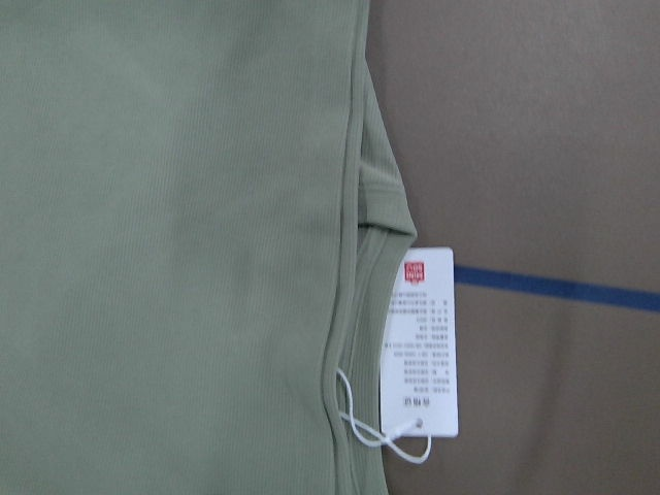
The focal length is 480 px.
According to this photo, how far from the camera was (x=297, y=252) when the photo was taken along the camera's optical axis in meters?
0.26

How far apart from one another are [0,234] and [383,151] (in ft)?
0.78

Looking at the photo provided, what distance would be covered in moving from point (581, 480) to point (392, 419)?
0.10 meters

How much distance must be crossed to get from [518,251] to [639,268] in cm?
6.1

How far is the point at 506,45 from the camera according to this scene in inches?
10.26

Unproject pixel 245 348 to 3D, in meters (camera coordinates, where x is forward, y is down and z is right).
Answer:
(0.264, 0.057, -0.047)

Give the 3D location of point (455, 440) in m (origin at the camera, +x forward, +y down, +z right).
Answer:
(0.249, 0.102, 0.065)

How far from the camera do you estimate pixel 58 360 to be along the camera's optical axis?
0.28 meters

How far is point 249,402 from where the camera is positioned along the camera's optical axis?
26.3 cm

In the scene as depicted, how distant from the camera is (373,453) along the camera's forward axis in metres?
0.25

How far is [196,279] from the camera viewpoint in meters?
0.27

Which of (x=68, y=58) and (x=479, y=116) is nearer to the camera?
(x=479, y=116)

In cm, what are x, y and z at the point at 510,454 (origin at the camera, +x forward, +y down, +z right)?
(24.5, 10.7, 9.3)

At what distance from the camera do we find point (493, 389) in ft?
0.82

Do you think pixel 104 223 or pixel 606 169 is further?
pixel 104 223

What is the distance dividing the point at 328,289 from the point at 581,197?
142 millimetres

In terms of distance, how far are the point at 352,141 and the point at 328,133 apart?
1.4 cm

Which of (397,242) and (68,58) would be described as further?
(68,58)

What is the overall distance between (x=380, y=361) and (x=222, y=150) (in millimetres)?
149

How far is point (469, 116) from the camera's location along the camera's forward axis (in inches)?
10.23

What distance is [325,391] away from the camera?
252mm
